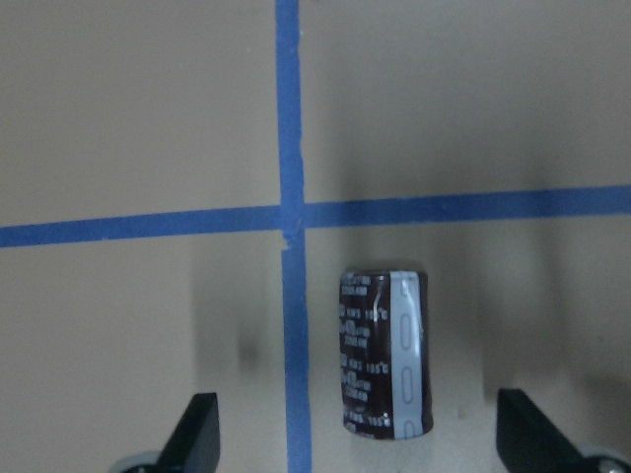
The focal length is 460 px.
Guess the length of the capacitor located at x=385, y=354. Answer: Roughly 0.051 meters.
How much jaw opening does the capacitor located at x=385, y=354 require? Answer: Roughly 0.028 meters.
